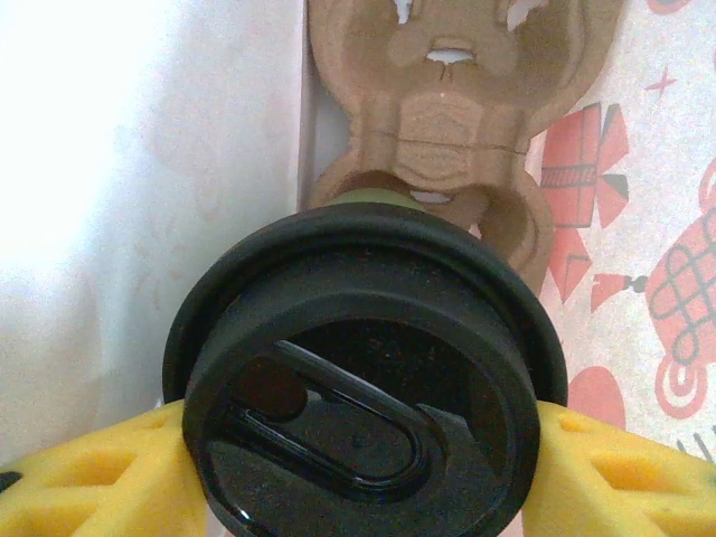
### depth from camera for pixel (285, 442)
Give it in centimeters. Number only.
8.2

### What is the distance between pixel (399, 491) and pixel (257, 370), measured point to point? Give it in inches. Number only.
1.4

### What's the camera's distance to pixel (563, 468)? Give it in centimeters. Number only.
7.0

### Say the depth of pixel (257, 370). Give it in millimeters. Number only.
76

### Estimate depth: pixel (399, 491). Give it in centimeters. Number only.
8.3

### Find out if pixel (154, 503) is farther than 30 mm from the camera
Yes

